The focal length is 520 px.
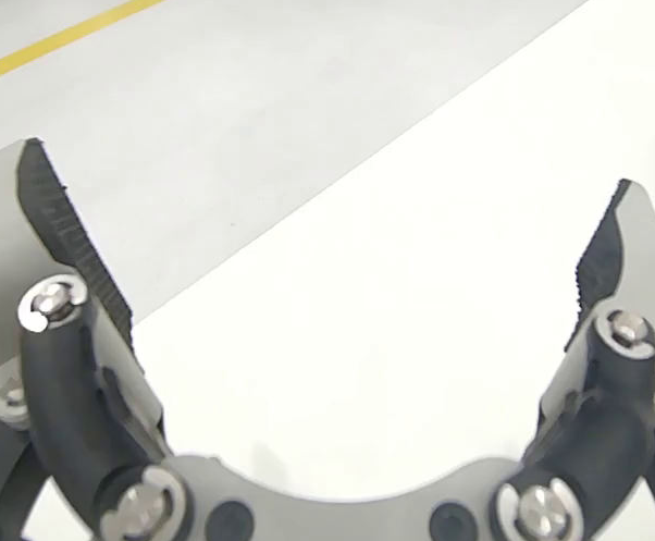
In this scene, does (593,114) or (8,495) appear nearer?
(8,495)

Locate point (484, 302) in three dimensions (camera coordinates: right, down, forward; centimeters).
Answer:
(9.3, 1.8, 31.5)

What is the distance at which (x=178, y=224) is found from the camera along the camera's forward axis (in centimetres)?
116.1

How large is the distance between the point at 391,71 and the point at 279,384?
4.201 feet

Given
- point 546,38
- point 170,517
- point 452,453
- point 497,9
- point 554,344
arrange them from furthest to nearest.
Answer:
point 497,9 → point 546,38 → point 554,344 → point 452,453 → point 170,517

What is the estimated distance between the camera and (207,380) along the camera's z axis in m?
0.29

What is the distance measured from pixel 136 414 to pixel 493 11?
68.80 inches

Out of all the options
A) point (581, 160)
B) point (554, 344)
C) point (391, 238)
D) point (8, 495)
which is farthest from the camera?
point (581, 160)

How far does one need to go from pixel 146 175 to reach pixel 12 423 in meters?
1.25

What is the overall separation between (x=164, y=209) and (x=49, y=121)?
51.6 centimetres

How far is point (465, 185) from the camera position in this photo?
1.211ft

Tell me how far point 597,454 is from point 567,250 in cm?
29.5

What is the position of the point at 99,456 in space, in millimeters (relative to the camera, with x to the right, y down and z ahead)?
(-30, 24, 75)

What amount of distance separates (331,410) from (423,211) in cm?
14.6

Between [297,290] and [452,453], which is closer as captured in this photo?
[452,453]

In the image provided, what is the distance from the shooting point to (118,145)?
131.6 cm

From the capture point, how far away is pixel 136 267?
1.11 m

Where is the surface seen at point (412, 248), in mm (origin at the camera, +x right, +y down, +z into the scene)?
(54, -14, 336)

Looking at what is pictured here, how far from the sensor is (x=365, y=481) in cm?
26.3

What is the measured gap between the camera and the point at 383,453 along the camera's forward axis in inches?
10.65

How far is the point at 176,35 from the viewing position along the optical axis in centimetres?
157.2

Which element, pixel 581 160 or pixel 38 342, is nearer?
pixel 38 342

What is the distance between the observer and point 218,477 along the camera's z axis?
0.229 feet
